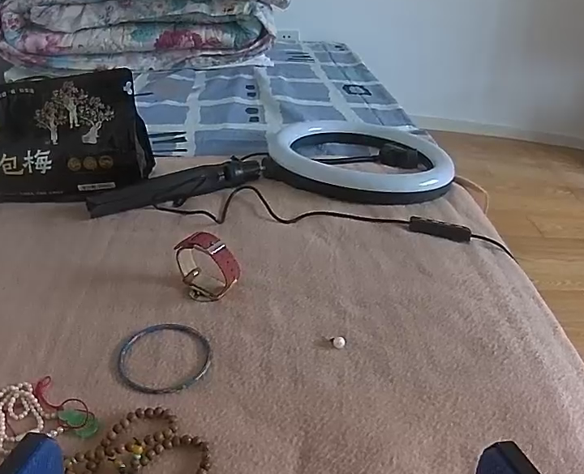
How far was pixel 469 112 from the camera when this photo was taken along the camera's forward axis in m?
1.778

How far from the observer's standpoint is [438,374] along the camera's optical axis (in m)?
0.356

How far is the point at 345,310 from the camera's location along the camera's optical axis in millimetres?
415

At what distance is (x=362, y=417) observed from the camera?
31.9 cm

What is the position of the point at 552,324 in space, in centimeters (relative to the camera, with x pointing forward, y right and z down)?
(43.0, 25.2, 7.8)

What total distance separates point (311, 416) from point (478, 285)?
228mm

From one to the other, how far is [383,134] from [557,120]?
4.743 feet

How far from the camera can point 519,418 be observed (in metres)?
0.322

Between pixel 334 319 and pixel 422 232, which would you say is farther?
pixel 422 232

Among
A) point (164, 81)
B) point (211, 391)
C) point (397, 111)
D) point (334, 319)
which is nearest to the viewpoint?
point (211, 391)

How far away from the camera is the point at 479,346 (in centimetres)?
38.4

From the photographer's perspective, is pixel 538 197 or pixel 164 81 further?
pixel 538 197

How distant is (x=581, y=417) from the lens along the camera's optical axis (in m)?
0.322

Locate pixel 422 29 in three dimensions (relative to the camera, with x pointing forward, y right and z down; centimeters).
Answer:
(160.9, 45.7, -73.4)

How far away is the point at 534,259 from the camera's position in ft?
3.698

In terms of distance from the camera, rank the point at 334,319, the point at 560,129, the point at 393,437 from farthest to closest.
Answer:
the point at 560,129 → the point at 334,319 → the point at 393,437

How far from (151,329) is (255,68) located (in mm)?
930

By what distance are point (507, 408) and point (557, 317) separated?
73.9 cm

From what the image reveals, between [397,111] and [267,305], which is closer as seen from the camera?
[267,305]

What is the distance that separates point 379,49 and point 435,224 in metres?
1.291

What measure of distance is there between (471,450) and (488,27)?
170.2 centimetres

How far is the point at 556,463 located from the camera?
0.286 m

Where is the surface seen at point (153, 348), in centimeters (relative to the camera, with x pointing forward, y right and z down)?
(36.5, -10.6, 8.5)
